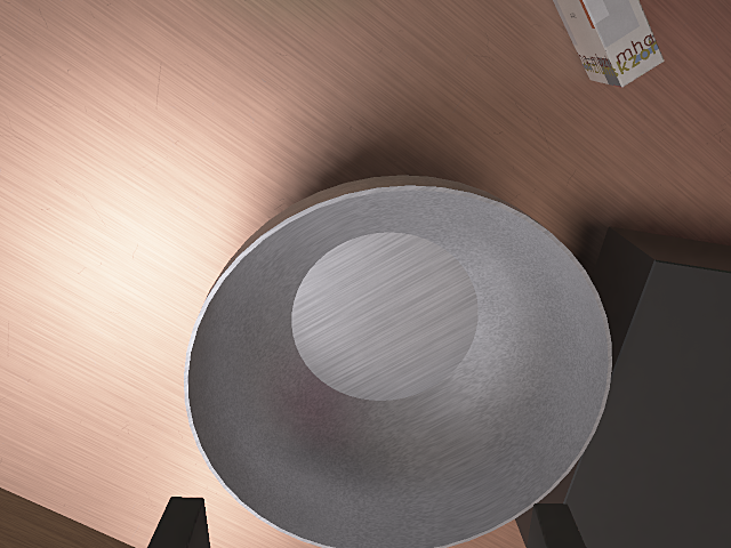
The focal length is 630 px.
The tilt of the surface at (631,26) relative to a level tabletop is 0°.
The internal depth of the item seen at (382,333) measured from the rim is 0.08 m.
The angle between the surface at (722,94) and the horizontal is 0°.
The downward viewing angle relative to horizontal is 67°.
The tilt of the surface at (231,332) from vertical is 36°.
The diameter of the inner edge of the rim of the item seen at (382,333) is 0.20 m.
